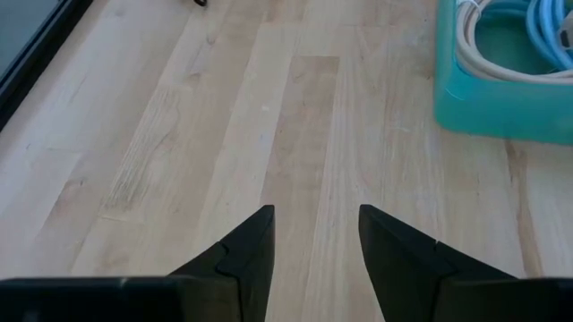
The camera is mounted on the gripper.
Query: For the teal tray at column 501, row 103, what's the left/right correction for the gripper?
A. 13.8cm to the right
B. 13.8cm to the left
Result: A.
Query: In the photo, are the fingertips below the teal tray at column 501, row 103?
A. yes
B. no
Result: A.
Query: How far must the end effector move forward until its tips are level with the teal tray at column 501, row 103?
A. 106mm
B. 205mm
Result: A.
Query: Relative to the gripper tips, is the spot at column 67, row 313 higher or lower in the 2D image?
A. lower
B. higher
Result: A.
